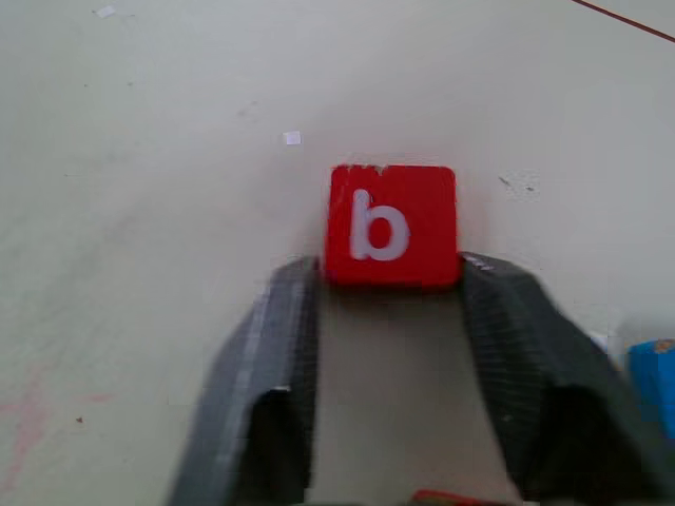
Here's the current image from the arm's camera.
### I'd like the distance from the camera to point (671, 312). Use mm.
~95 mm

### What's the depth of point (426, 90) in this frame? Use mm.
~126 mm

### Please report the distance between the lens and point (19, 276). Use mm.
~110 mm

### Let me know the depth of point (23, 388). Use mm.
~98 mm

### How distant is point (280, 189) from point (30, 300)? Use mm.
~71 mm

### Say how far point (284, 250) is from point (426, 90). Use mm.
~66 mm

